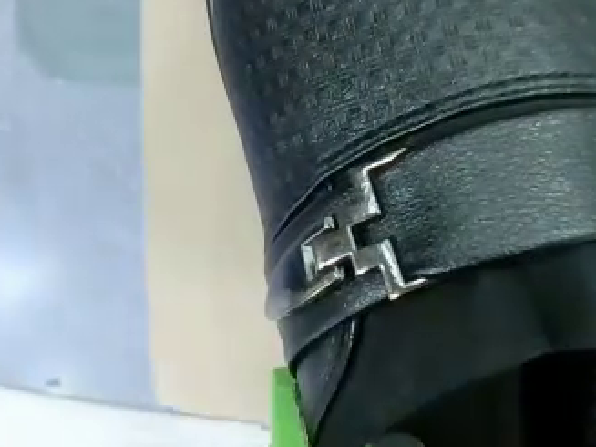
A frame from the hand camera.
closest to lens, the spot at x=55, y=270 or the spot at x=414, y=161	the spot at x=414, y=161
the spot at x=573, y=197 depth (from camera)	0.09 meters
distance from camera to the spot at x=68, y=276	1.50 meters
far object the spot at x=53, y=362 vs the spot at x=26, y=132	the spot at x=53, y=362
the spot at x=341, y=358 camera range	0.11 meters
